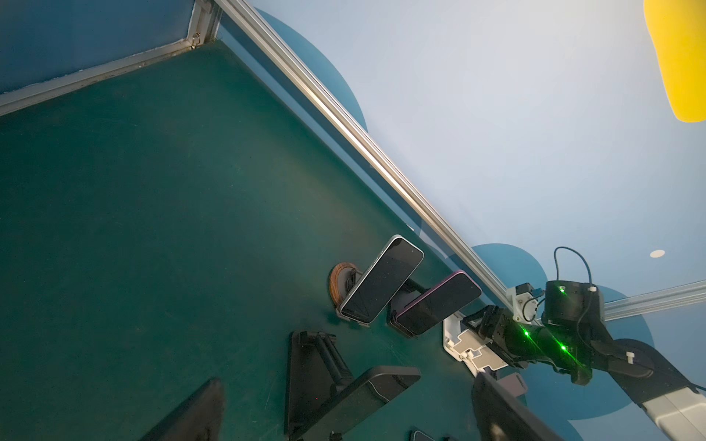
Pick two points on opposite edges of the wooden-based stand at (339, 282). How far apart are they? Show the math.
Actual size ≈ 6.7 cm
Edge pixels: (330, 295), (353, 264)
Size in pixels = √((353 - 330)² + (295 - 264)²) = 39 px
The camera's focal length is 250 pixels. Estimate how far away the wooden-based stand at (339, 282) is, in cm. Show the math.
Distance from the camera = focal length · actual size / size in pixels = 250 · 6.7 / 39 = 42.9 cm
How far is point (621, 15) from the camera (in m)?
0.34
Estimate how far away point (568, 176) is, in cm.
50.1
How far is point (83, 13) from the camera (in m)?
0.28
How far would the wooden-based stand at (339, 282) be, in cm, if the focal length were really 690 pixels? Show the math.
Distance from the camera = focal length · actual size / size in pixels = 690 · 6.7 / 39 = 118.5 cm
